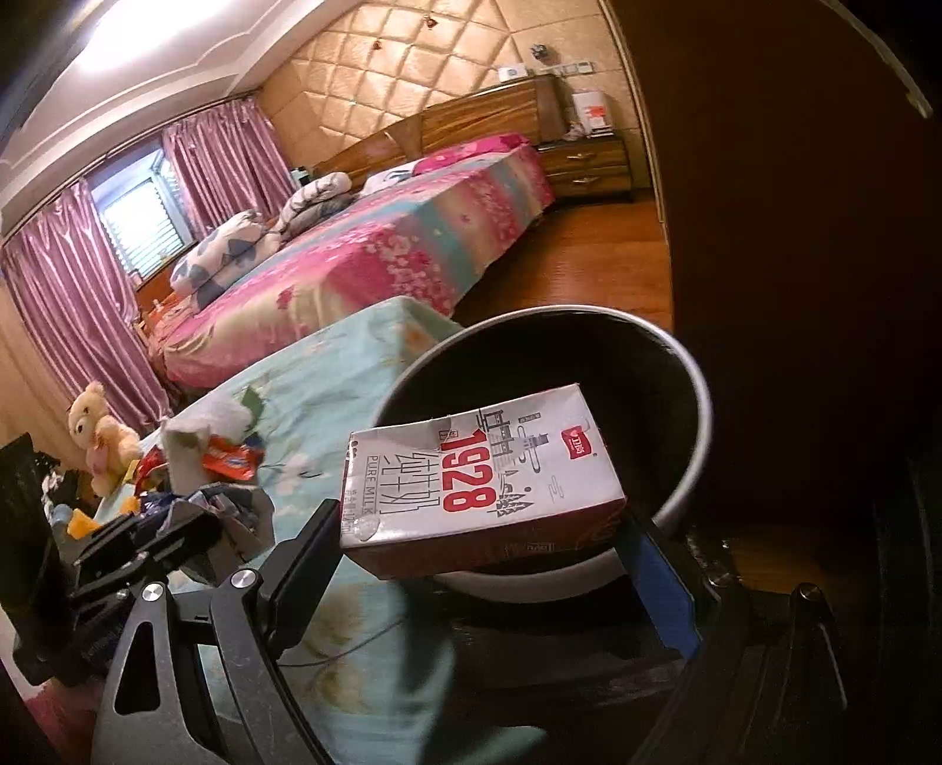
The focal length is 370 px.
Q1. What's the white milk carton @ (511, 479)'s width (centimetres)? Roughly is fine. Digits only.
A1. 5

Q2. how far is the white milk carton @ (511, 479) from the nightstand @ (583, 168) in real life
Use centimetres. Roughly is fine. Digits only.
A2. 216

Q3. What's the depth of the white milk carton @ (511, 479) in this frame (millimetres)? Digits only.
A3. 105

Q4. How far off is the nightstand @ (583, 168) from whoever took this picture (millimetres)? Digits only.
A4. 1685

